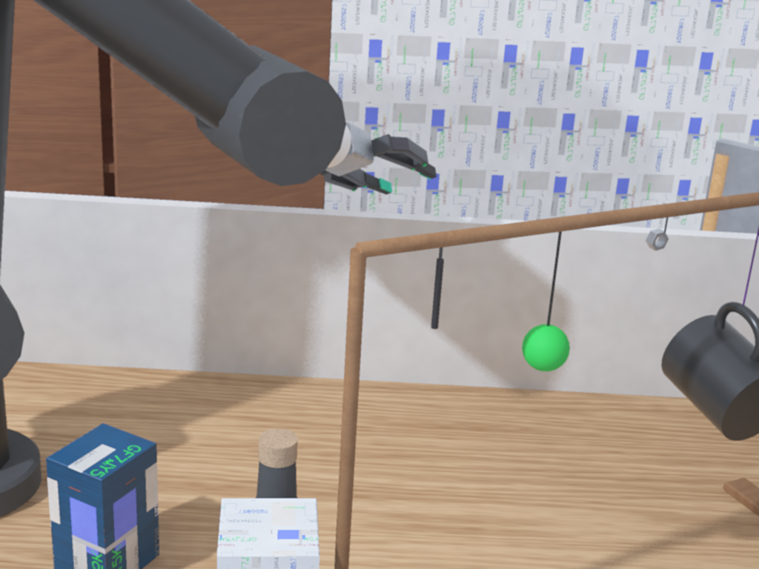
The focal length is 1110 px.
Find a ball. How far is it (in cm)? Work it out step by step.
Pixel: (545, 347)
Edge pixels: (524, 337), (566, 358)
Span in pixels = √((566 − 524)² + (358 − 337)²) = 47 px
Physical span ≈ 3.9 cm
Distance = focal length × physical span / span in pixels = 1110 × 3.9 / 47 = 92.1 cm
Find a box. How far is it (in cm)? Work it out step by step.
Pixel: (104, 501)
Edge pixels: (49, 497), (157, 495)
Span in pixels = √((157 − 49)² + (497 − 495)²) = 108 px
Physical span ≈ 9.9 cm
Distance = focal length × physical span / span in pixels = 1110 × 9.9 / 108 = 101.8 cm
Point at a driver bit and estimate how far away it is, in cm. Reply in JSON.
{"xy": [437, 293], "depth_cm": 84.9}
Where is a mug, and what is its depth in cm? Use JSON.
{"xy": [718, 370], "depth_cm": 101.7}
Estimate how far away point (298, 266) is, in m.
1.377
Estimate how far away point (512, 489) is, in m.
1.225
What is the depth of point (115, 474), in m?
0.987
